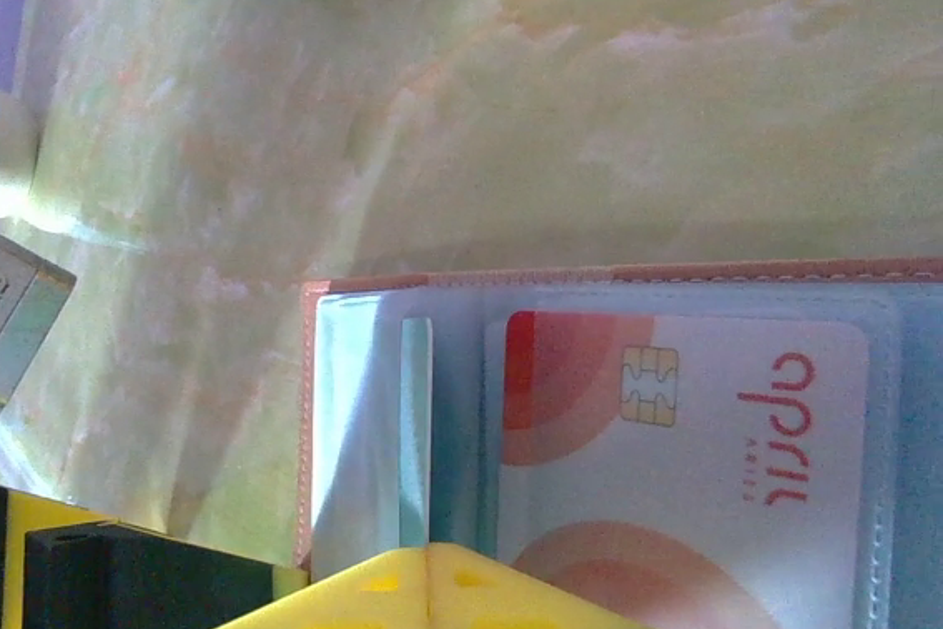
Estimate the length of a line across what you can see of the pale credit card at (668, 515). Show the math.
Physical size ≈ 5.7 cm
Edge pixels: (500, 507), (857, 526)
Size in the image = √((857 - 500)² + (526 - 507)²) = 358 px
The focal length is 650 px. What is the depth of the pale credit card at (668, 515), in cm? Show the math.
Depth = focal length × physical size / size in the image = 650 × 5.7 / 358 = 10.3 cm
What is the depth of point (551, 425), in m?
0.117
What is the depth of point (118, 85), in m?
0.330
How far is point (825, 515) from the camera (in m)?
0.088
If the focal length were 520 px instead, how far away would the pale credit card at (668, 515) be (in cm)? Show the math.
Depth = focal length × physical size / size in the image = 520 × 5.7 / 358 = 8.3 cm
